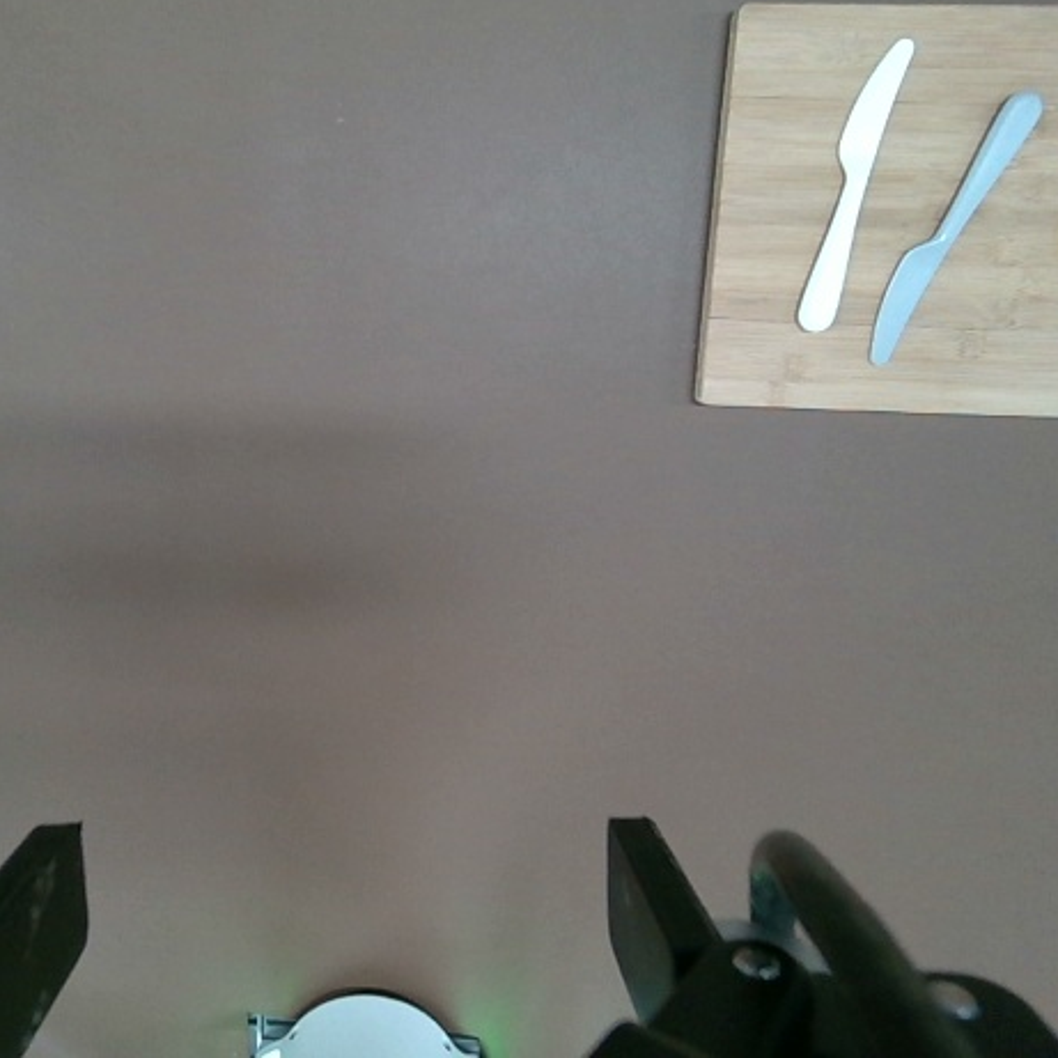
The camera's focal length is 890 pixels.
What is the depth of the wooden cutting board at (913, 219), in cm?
53.5
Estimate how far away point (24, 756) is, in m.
0.675
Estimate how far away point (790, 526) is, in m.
0.605
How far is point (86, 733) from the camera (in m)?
0.667
